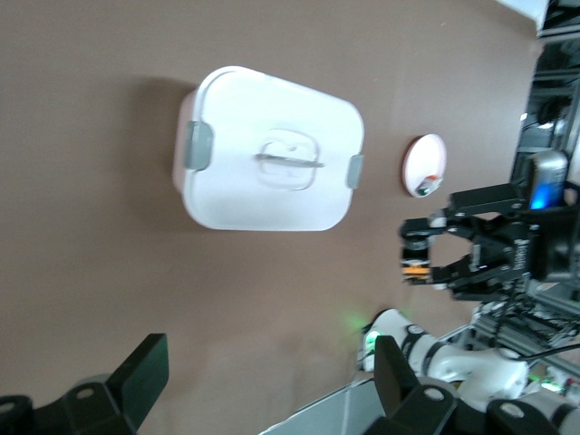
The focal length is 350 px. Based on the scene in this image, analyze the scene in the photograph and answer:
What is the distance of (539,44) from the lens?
1272 millimetres

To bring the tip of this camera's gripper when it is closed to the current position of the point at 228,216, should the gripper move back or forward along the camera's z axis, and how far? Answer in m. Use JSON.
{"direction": "forward", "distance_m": 0.373}

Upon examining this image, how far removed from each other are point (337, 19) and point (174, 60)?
0.37 metres

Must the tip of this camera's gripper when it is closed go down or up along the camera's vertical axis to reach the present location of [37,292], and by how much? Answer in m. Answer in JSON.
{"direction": "down", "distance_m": 0.049}

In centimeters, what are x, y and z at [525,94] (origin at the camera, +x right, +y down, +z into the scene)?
(86.8, -47.4, 130.0)

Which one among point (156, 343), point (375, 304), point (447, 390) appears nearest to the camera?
point (447, 390)

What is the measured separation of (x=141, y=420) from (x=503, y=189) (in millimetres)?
407

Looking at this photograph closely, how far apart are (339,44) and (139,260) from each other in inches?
23.78

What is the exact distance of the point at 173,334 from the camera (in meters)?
0.70

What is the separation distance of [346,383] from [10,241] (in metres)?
0.96

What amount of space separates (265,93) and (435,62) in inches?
26.17

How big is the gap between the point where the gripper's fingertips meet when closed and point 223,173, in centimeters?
38.3

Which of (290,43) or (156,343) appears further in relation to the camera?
(290,43)

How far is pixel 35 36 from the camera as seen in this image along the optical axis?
470 millimetres

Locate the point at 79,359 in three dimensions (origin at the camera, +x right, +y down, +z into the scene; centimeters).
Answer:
(-37.3, 24.1, 60.8)

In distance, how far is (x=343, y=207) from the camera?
67.7 centimetres

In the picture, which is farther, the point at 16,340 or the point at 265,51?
the point at 265,51

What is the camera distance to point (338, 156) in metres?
0.63

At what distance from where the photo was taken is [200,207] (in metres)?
0.51

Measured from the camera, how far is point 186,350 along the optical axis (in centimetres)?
73.0

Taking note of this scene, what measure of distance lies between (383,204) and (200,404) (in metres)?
0.68

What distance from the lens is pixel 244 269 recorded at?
763mm

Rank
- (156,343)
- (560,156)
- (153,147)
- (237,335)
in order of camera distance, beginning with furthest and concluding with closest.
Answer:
(237,335) → (153,147) → (560,156) → (156,343)

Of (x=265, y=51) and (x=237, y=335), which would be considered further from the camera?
(x=237, y=335)

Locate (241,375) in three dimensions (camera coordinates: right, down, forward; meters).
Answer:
(-0.123, 0.369, 0.838)

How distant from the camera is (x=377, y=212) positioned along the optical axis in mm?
975

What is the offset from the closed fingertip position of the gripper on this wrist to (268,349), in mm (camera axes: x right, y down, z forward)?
(-49, 254, 703)
